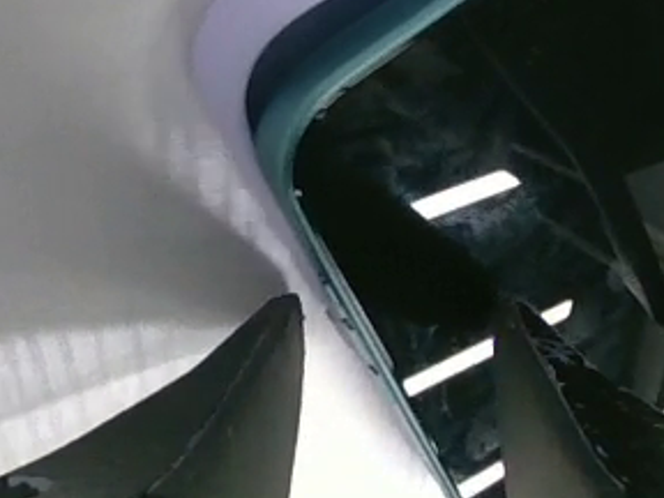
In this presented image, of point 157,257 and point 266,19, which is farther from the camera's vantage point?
point 157,257

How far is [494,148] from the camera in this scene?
0.129 meters

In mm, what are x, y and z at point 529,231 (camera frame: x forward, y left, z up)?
(146, -32, 3)

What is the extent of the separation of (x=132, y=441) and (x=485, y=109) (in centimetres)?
6.4

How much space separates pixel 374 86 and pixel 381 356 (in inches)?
2.00

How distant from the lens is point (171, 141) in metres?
0.120

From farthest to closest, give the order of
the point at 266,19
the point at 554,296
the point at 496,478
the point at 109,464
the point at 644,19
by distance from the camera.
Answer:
1. the point at 496,478
2. the point at 554,296
3. the point at 644,19
4. the point at 266,19
5. the point at 109,464

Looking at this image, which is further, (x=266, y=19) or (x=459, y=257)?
(x=459, y=257)

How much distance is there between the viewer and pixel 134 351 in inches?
5.54

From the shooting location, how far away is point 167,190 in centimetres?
12.4

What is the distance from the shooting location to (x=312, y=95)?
10.5 cm

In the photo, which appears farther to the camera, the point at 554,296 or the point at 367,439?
the point at 367,439

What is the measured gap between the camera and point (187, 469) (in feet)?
0.267

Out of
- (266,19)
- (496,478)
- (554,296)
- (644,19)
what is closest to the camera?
(266,19)

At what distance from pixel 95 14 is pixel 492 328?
88mm

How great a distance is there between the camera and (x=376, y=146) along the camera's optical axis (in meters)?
0.115

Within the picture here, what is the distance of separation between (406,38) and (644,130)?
0.189 feet

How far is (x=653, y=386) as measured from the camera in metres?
0.206

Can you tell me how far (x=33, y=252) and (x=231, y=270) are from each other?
0.031 m

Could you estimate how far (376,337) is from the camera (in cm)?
14.0

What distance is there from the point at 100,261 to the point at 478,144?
0.179ft

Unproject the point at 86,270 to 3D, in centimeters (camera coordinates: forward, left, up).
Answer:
(12.6, 3.4, -0.3)

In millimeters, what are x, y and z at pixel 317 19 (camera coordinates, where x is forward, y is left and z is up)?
(106, 2, 27)
